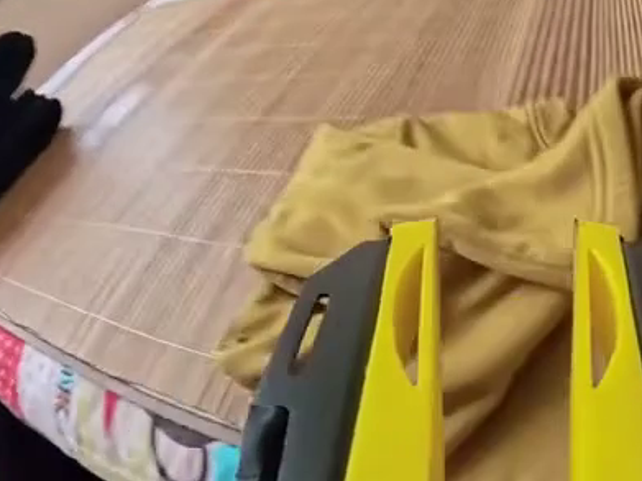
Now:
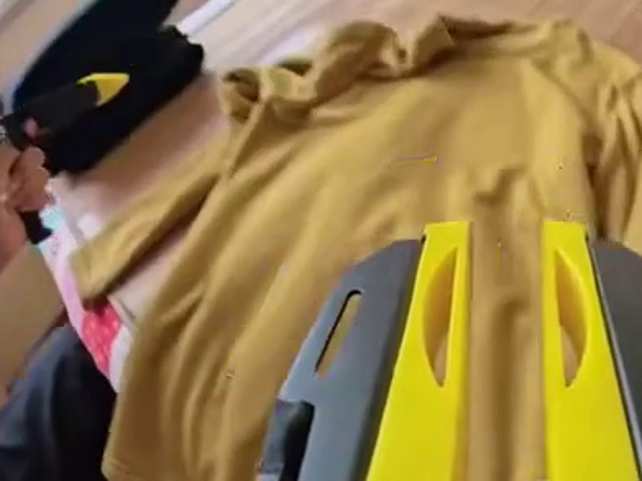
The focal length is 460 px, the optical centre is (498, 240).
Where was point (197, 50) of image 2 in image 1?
[56, 106]
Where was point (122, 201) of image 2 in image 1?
[2, 255]
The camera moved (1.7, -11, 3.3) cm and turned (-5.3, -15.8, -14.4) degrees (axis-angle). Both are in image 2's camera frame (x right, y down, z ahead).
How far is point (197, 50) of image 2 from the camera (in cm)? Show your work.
Same point in image 1: (56, 106)
Lens distortion: too large to triangulate
Depth ≈ 62.3 cm
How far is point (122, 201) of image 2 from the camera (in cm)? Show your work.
Same point in image 1: (2, 255)
Lens distortion: too large to triangulate
Depth ≈ 48.6 cm
